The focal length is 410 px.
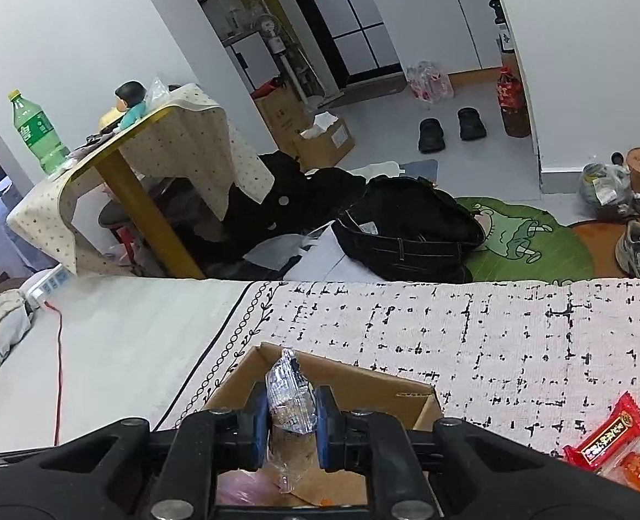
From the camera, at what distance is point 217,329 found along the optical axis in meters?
0.530

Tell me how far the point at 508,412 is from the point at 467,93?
2.177 metres

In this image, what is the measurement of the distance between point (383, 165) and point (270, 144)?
521 millimetres

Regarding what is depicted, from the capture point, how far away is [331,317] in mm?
454

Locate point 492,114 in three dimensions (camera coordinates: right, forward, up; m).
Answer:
(0.824, 1.746, 0.701)

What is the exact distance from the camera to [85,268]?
31.62 inches

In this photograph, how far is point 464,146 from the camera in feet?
5.322

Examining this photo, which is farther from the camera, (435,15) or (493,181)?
(435,15)

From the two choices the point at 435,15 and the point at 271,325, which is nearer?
the point at 271,325

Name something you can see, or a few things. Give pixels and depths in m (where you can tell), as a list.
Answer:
- clear silver-and-blue snack packet [289, 405]
- red packet [609, 435]: 0.212 m

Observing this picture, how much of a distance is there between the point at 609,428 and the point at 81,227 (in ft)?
5.950

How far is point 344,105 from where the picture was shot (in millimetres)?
2750

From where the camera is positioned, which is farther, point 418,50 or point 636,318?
point 418,50

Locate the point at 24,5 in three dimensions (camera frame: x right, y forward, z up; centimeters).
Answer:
(-112.3, 105.2, 104.7)

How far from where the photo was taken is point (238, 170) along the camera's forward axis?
1.052 metres

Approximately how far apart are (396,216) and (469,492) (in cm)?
102.1

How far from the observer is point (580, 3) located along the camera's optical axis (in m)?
0.765

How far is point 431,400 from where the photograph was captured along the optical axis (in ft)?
0.718
